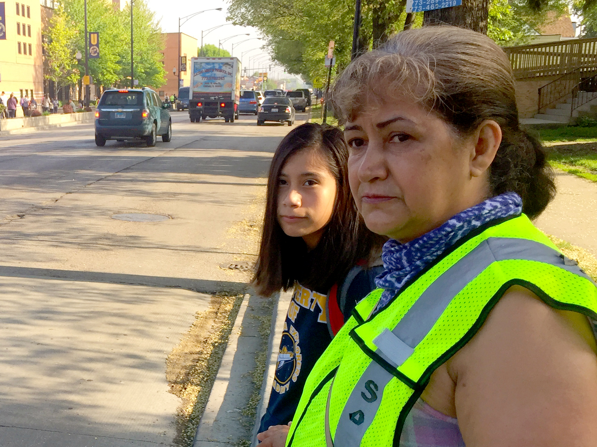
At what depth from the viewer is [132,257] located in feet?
23.6

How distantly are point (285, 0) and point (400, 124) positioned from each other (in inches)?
1600

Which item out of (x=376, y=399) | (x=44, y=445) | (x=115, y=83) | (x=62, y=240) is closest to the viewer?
(x=376, y=399)

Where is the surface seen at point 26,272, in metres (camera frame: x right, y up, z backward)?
(-2.65, -0.48, -6.39)

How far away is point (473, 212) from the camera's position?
1.12 meters

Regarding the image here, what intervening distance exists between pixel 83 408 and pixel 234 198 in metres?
8.05

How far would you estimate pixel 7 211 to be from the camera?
31.3 ft

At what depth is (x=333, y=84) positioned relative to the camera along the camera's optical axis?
148cm

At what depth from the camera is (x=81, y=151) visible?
1881 centimetres

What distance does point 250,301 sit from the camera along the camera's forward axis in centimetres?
599

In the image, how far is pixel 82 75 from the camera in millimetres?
66812

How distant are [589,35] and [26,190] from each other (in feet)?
208

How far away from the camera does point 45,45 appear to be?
56.5 meters

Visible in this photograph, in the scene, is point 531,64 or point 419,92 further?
point 531,64

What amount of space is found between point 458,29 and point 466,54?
0.36 ft

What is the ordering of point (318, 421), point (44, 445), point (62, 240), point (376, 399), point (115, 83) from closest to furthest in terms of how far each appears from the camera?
1. point (376, 399)
2. point (318, 421)
3. point (44, 445)
4. point (62, 240)
5. point (115, 83)

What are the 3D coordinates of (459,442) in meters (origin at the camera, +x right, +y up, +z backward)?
(0.24, -0.33, -0.99)

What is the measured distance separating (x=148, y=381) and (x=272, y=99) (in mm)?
33252

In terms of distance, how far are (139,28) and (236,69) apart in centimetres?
3797

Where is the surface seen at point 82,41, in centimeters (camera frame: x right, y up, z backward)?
(-1982, 1672, -6016)

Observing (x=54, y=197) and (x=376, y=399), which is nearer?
(x=376, y=399)

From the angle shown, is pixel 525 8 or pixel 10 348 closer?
pixel 10 348

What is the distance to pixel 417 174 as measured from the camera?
1.20m
